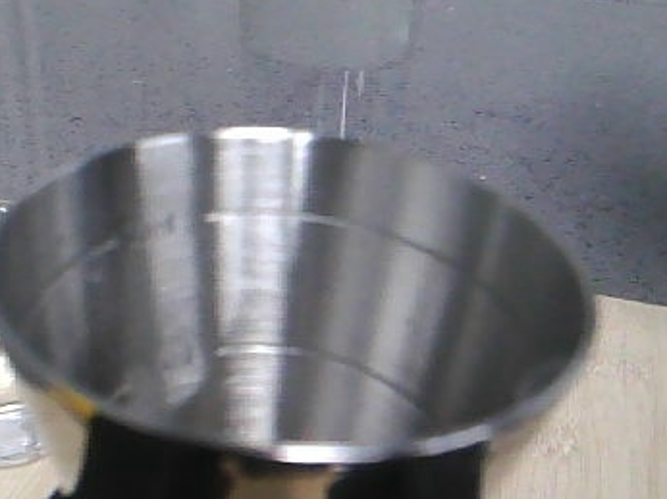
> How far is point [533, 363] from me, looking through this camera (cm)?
9.7 cm
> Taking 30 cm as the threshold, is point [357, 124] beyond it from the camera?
Yep
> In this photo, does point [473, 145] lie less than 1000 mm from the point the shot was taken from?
Yep
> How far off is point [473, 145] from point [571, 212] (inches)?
3.0 in
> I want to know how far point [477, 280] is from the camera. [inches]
4.2 in
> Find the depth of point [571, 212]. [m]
0.455 m
